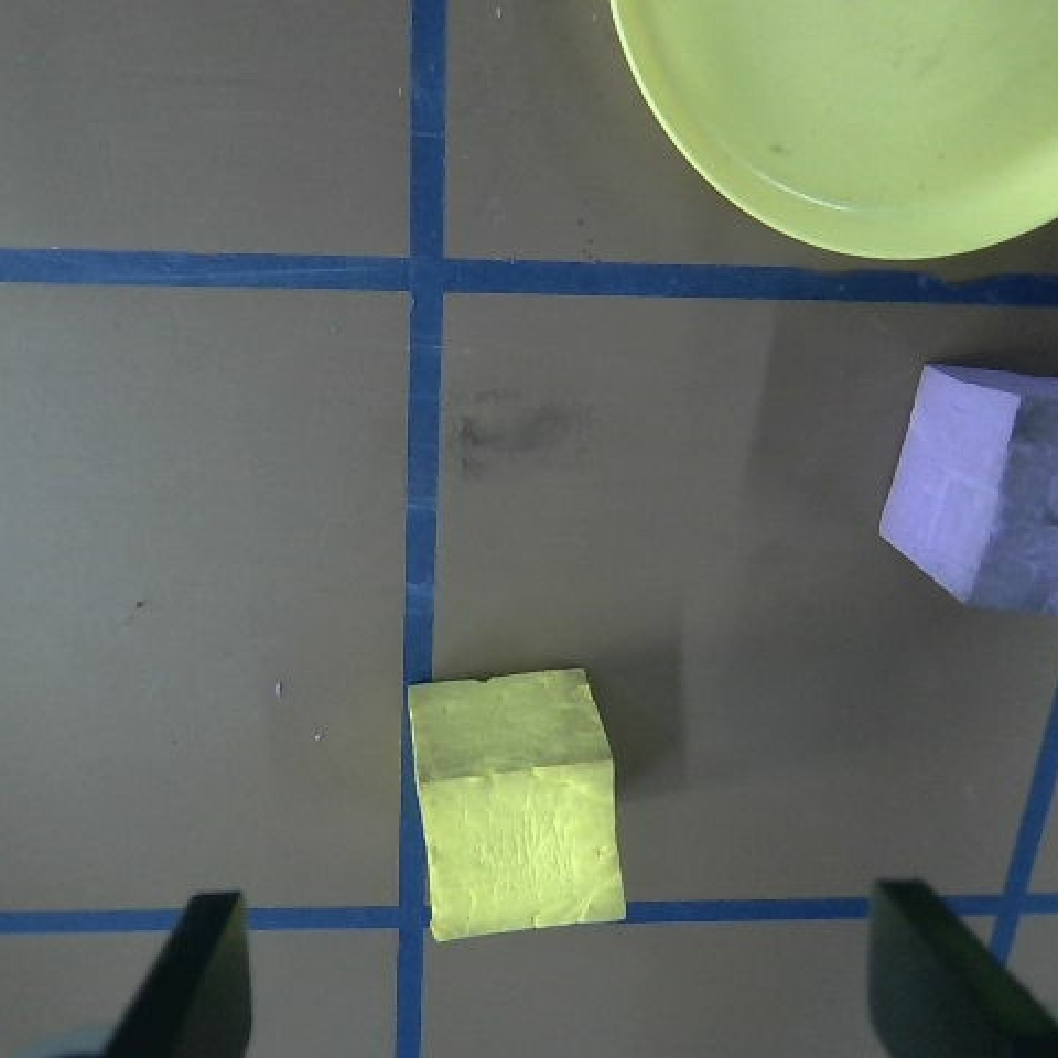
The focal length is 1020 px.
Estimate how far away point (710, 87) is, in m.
0.289
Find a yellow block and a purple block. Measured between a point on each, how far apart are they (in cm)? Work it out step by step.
Yellow block: pixel (514, 805), depth: about 30.3 cm
Purple block: pixel (1026, 519), depth: about 28.1 cm
Offset in the image plane: about 16.4 cm
Depth offset = 30.3 - 28.1 = 2.2 cm
Total distance = sqrt(offset in the image plane^2 + depth offset^2) = sqrt(16.4^2 + 2.2^2) = 16.5 cm
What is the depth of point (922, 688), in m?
0.368
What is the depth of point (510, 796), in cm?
30.2
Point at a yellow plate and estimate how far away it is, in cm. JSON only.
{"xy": [911, 113], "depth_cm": 29.6}
